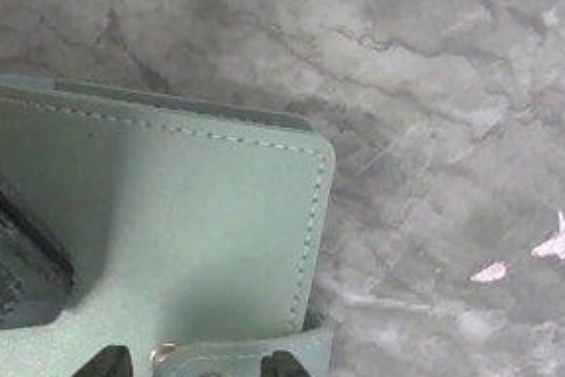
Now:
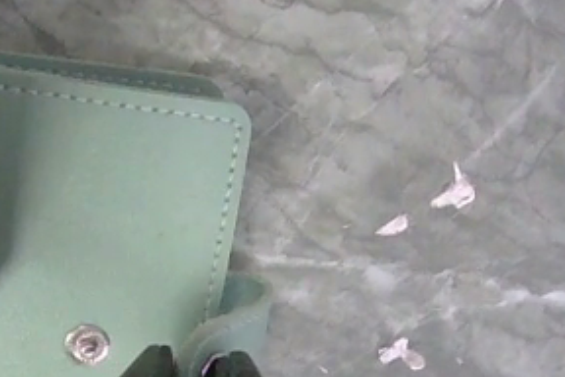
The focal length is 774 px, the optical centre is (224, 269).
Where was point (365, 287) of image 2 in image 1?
[458, 334]
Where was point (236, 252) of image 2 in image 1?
[321, 286]
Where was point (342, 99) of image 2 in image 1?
[439, 141]
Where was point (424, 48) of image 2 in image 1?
[528, 92]
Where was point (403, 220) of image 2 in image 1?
[500, 268]
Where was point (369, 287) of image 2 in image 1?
[462, 334]
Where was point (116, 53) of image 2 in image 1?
[216, 92]
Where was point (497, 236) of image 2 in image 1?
out of view
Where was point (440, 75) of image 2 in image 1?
[545, 120]
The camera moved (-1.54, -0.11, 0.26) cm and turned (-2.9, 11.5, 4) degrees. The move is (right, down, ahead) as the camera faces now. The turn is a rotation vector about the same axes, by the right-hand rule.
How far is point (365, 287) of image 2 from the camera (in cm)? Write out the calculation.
Match in image 1: (458, 334)
Lens distortion: small
With the camera's turn undone = (458, 334) rotated by (2.9, -11.5, -4) degrees = (298, 282)
Parallax in x = 298 − 365 = -67 px
Pixels from centre = 298 − 224 = 74 px
Depth = (focal length × move right − pixels from centre × move ahead) / parallax = (774 × (-1.54) − 74 × 0.26) / (-67) = (-1191.96 − 19.24) / (-67) = -1211.2 / (-67) = 18.1 cm
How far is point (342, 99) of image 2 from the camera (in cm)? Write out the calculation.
Match in image 1: (439, 141)
Lens distortion: small
With the camera's turn undone = (439, 141) rotated by (2.9, -11.5, -4) degrees = (269, 96)
Parallax in x = 269 − 342 = -73 px
Pixels from centre = 269 − 224 = 45 px
Depth = (focal length × move right − pixels from centre × move ahead) / parallax = (774 × (-1.54) − 45 × 0.26) / (-73) = (-1191.96 − 11.7) / (-73) = -1203.66 / (-73) = 16.5 cm
